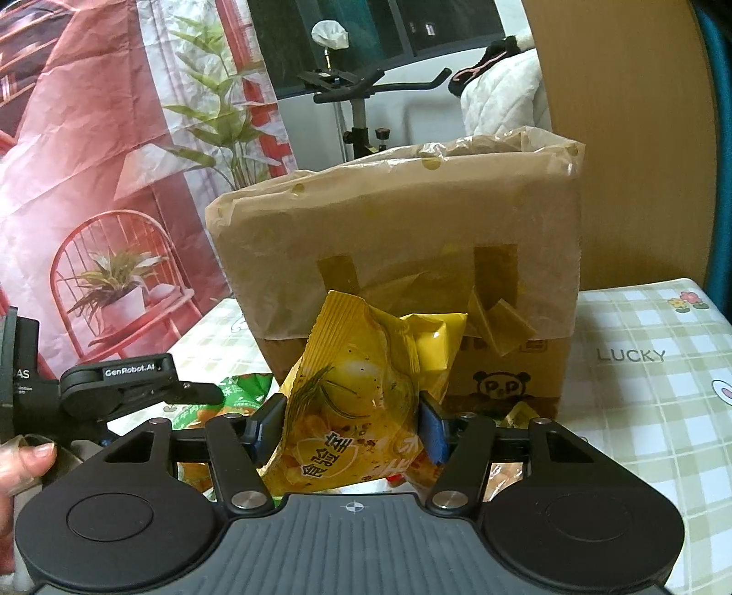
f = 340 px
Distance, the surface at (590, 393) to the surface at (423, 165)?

27.7 centimeters

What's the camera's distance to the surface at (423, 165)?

18.9 centimeters

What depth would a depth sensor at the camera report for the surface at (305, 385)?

11.8 centimeters

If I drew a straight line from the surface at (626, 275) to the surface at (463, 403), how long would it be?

50.6 centimeters

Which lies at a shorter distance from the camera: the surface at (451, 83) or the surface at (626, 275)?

The surface at (626, 275)

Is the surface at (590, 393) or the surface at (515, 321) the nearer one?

The surface at (515, 321)

